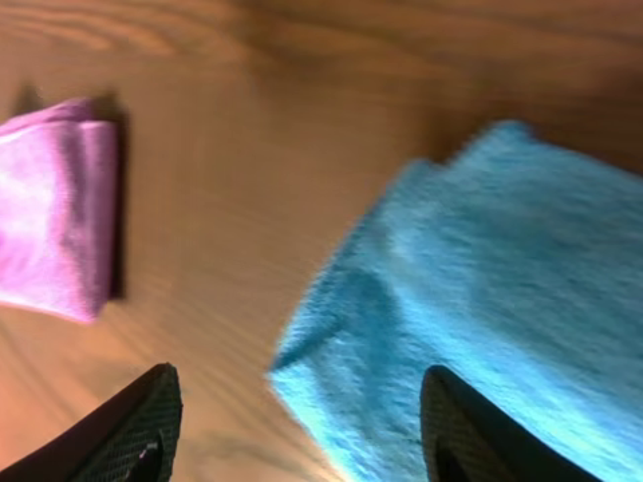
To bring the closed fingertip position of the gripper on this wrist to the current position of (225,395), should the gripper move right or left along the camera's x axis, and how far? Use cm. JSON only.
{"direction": "left", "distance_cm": 4.5}

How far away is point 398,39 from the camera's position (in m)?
0.176

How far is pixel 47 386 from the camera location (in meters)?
0.316

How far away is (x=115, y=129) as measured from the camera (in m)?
0.268

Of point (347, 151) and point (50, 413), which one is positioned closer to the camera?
point (347, 151)

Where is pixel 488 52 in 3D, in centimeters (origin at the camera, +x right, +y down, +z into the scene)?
(6.0, -6.8, 16.0)

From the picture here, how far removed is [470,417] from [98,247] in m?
0.238

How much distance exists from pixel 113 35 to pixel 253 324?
206mm

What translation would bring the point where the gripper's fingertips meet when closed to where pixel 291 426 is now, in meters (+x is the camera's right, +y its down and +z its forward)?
(-0.009, 0.054, 0.111)

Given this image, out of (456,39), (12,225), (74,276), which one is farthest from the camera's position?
(12,225)

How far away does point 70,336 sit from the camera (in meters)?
0.299

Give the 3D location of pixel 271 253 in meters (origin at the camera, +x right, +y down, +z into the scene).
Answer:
(-0.024, 0.006, 0.209)

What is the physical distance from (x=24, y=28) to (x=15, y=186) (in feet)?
0.479

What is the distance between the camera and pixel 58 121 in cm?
24.5

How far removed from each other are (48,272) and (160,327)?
0.073m

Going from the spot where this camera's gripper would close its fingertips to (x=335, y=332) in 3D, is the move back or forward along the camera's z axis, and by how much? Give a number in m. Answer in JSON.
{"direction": "forward", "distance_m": 0.045}

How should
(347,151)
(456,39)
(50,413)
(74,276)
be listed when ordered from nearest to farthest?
(456,39)
(347,151)
(74,276)
(50,413)

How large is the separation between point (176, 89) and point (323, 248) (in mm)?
129

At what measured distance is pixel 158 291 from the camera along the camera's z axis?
25.1cm

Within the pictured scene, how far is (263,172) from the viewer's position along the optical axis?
21.1cm

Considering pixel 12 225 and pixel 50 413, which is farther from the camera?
pixel 50 413

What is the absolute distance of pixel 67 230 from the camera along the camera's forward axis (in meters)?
0.242

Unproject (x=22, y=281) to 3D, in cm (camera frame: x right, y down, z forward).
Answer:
(-18.4, 2.5, 25.6)

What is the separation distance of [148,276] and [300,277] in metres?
0.109

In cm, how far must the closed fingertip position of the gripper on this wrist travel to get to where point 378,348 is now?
5.0

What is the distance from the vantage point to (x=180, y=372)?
0.243 meters

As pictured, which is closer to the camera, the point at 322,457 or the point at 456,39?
the point at 456,39
